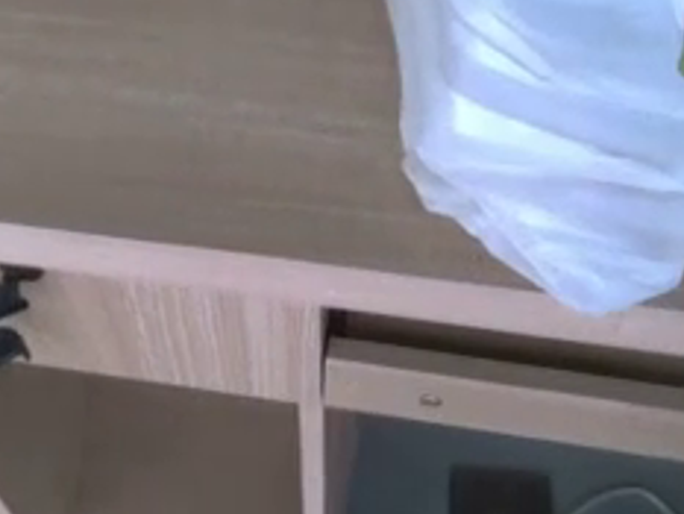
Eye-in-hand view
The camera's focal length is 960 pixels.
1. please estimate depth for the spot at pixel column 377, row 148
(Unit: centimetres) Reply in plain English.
The camera is 36.6 centimetres from the spot at pixel column 377, row 148.
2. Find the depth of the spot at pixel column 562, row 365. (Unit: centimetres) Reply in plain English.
Roughly 41.2 centimetres.
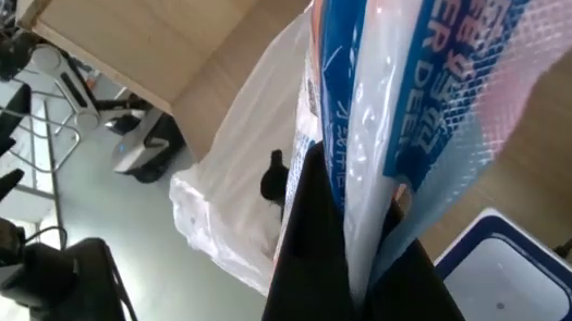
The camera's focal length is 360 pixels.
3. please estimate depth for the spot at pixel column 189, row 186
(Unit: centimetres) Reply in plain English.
The camera is 37.3 centimetres from the spot at pixel column 189, row 186.
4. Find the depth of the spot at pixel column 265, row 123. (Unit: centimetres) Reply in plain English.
Roughly 41.3 centimetres.
